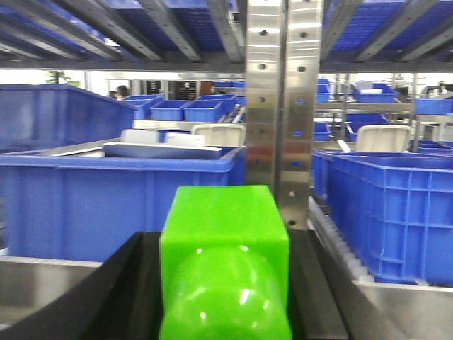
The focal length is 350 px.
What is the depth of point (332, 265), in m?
0.093
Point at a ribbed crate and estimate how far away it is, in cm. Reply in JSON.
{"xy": [396, 213], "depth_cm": 48.1}
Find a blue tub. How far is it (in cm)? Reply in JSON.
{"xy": [107, 205], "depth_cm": 48.5}
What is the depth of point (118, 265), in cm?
8.8
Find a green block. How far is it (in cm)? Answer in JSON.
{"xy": [225, 265], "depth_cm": 7.9}
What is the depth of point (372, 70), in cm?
120.4
